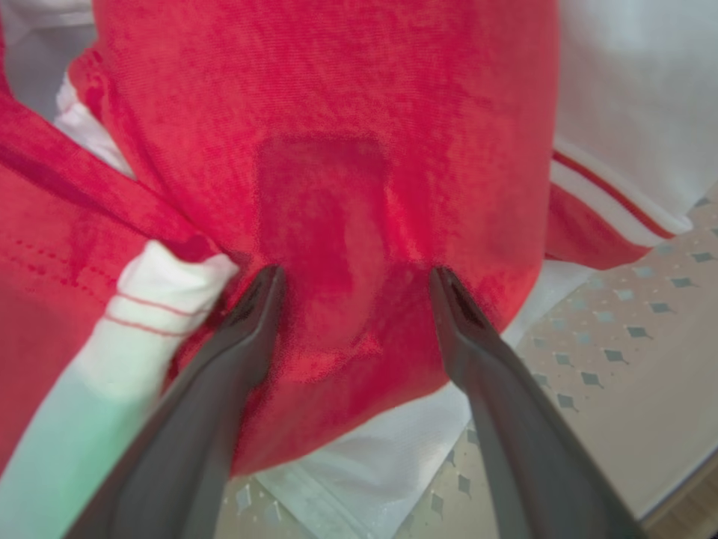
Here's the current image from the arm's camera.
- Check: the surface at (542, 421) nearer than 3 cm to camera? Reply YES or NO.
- NO
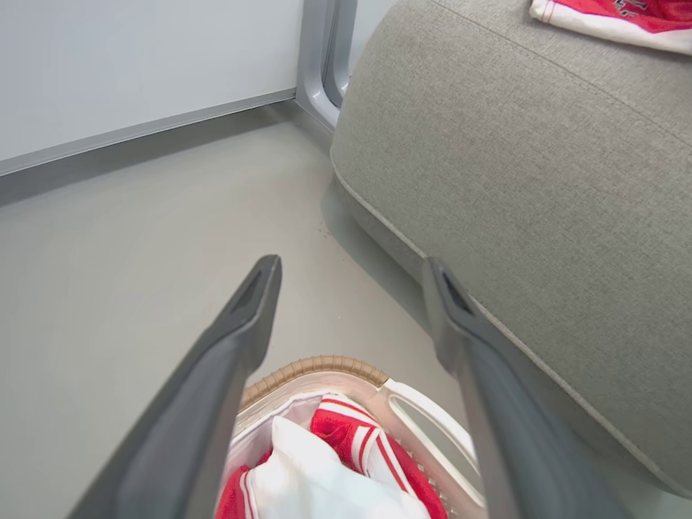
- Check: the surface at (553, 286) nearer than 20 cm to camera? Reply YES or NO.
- NO
